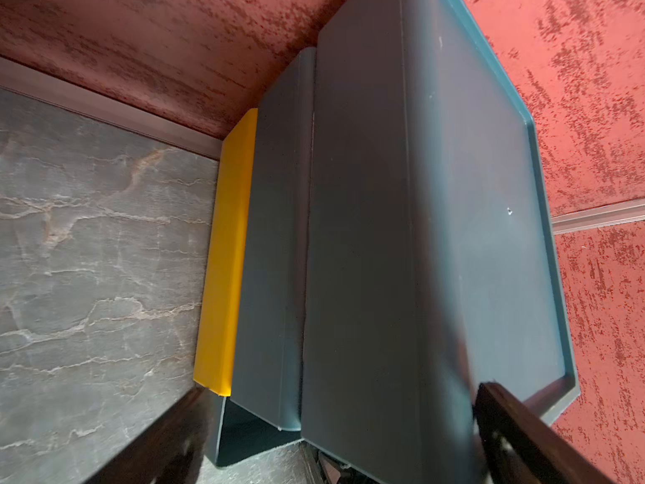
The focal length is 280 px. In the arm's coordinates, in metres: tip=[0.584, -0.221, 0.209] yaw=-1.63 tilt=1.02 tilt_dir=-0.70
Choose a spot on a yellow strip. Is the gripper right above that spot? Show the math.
Yellow strip: pixel (228, 226)
Spot straight below the gripper: (178, 358)
Error right in the picture ≈ 0.006 m
Error up in the picture ≈ 0.094 m
Picture right, in the arm's axes = (cos(yaw), sin(yaw)) = (cos(-1.63), sin(-1.63)) = (-0.059, -0.998)
Picture up, in the arm's axes = (-sin(yaw), cos(yaw)) = (0.998, -0.059)
Move = error right · picture right + error up · picture up = 0.006 · (-0.059, -0.998) + 0.094 · (0.998, -0.059) = (0.093, -0.012) m
Goal = tip + move = (0.584, -0.221) + (0.093, -0.012) = (0.677, -0.233) m
Distance to move = √(0.093² + (-0.012)²) = 0.094 m
Lined up (within 0.02 m)? 0.094 ≥ 0.02, so no
